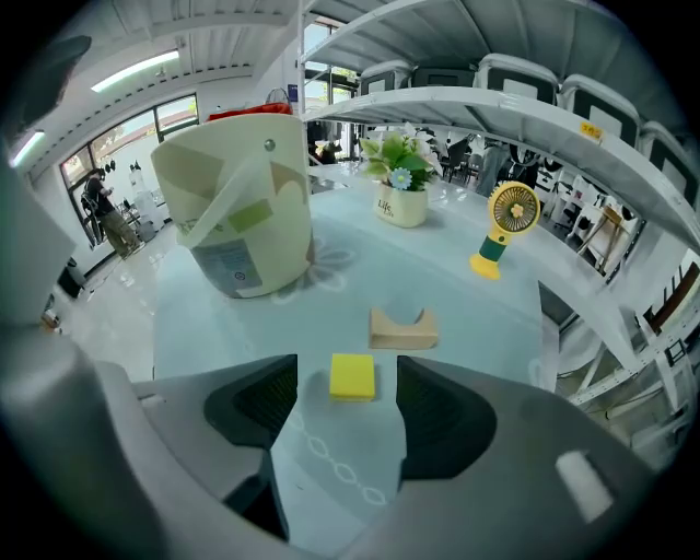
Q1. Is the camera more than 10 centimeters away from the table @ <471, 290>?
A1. yes

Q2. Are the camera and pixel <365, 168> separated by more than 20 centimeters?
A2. yes

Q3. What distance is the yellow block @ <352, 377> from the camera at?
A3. 10.6 centimeters

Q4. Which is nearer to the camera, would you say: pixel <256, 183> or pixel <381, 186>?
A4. pixel <256, 183>

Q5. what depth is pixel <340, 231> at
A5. 31.4 centimeters

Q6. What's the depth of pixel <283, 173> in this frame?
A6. 13.4 centimeters

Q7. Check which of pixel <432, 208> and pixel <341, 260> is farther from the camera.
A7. pixel <432, 208>

